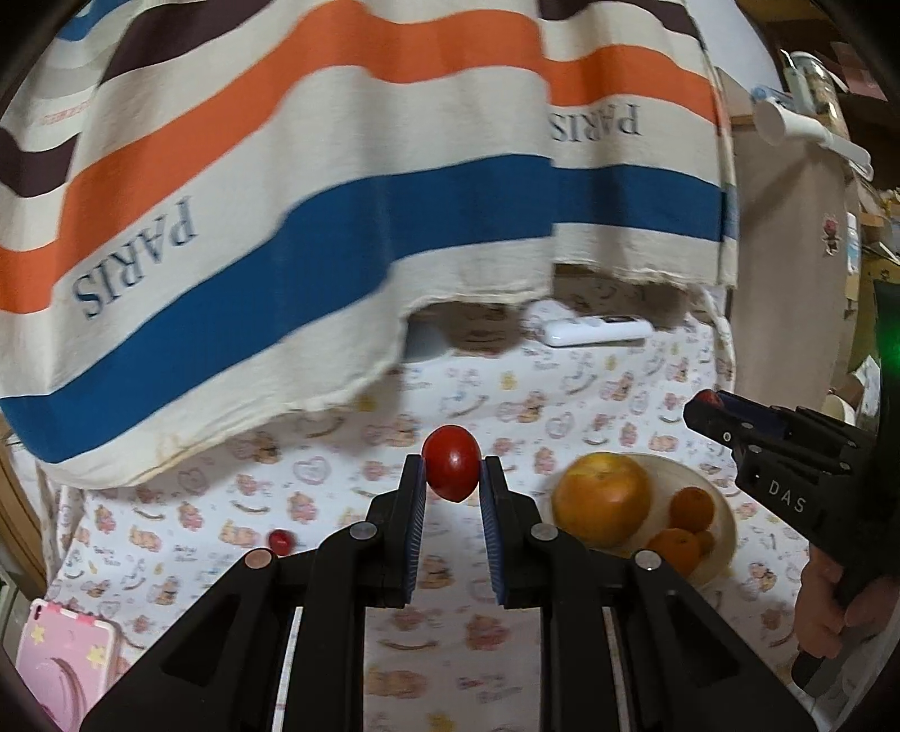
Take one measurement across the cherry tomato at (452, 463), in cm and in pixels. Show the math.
Physical span ≈ 3.0 cm
Opposite edges: (446, 426), (460, 501)
Span in pixels = √((460 − 446)² + (501 − 426)²) = 76 px
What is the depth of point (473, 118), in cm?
19.8
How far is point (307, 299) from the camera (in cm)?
16.9
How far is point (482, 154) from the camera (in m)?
0.209
